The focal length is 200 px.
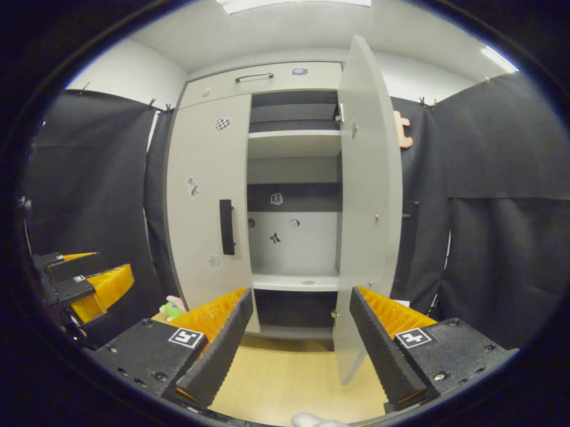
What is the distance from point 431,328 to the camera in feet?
0.183

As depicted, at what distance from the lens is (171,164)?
18.63 inches

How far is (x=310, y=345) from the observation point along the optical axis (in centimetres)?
63.7

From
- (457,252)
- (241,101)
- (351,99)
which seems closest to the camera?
(351,99)

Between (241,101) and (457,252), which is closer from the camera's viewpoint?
(241,101)

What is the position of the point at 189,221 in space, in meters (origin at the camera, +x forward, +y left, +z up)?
(0.482, 0.267, -0.024)

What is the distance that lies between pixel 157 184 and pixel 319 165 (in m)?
0.902

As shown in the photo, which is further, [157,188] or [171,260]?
[157,188]

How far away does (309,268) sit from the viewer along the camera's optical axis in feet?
2.463

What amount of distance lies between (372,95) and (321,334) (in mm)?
796

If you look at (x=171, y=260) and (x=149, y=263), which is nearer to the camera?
(x=171, y=260)

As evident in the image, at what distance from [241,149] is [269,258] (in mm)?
554

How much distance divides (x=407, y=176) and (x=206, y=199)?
986 millimetres

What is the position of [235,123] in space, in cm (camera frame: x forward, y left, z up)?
(44.6, 13.7, 27.3)

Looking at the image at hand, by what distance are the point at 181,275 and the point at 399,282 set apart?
1.131 m

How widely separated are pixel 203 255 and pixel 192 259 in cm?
5.0

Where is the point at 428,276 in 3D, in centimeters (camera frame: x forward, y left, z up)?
(88.3, -89.4, -45.0)

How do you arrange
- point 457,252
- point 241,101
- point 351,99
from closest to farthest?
1. point 351,99
2. point 241,101
3. point 457,252

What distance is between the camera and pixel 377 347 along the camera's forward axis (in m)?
0.068

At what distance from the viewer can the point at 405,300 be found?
93.0 cm

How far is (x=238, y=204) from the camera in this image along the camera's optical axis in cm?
46.2

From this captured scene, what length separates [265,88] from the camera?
0.429 metres

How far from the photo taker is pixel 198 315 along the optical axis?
0.096 meters
